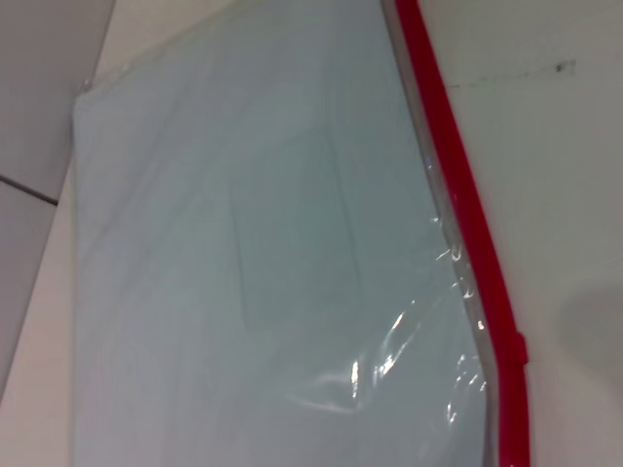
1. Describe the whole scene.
A flat, clear pouch with a red strip along one edge lies on a pale surface, with pale sheets showing through it. Light glints off its wrinkled cover near the strip. A grey surface with a dark line across it is visible at the left.
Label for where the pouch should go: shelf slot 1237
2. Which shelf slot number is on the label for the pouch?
The label gives shelf slot 1237.
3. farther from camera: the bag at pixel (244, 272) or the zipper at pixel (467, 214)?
the bag
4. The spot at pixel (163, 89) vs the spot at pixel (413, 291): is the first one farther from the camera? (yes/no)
yes
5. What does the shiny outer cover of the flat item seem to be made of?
Clear plastic
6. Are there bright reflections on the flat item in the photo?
Yes, there are.
